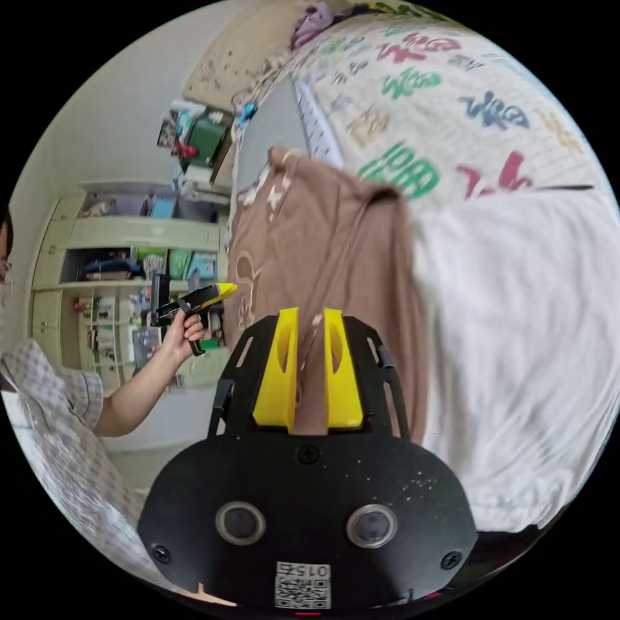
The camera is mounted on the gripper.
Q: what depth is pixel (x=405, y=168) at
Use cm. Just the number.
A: 22.3
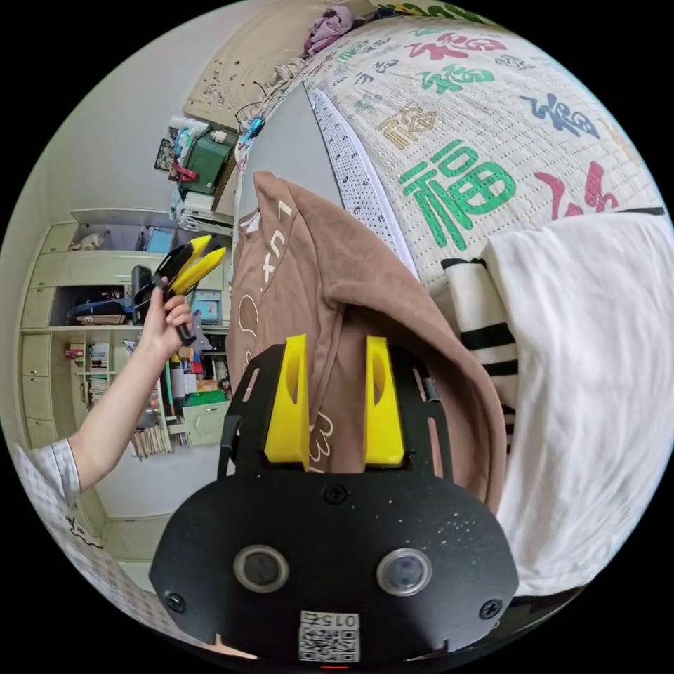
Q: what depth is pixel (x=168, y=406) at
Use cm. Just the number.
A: 212.2
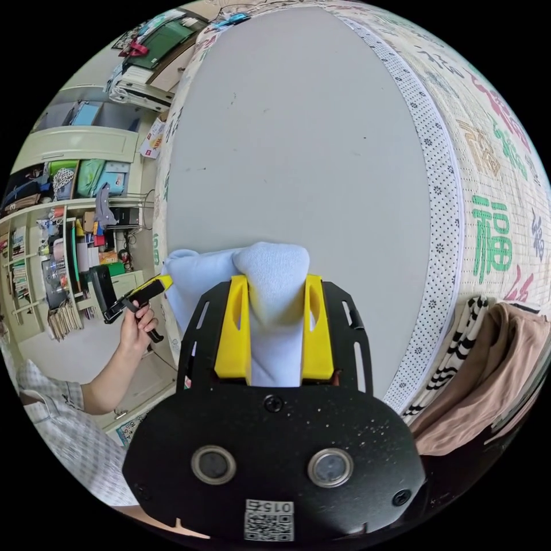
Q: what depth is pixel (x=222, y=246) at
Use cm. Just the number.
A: 30.4
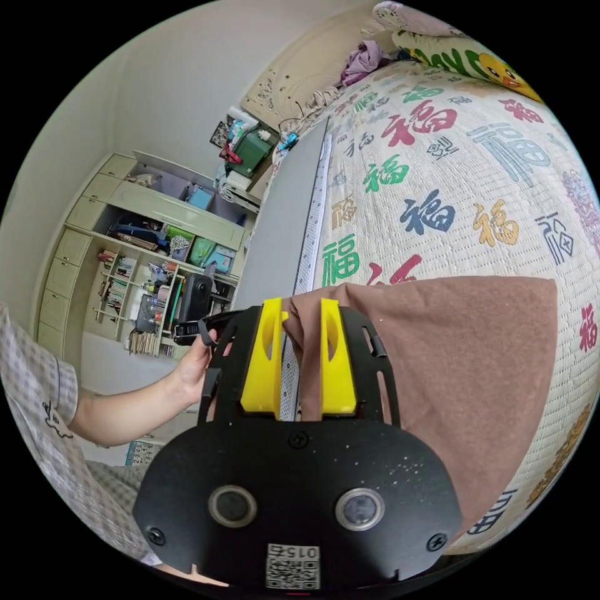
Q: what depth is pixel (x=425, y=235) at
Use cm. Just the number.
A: 26.6
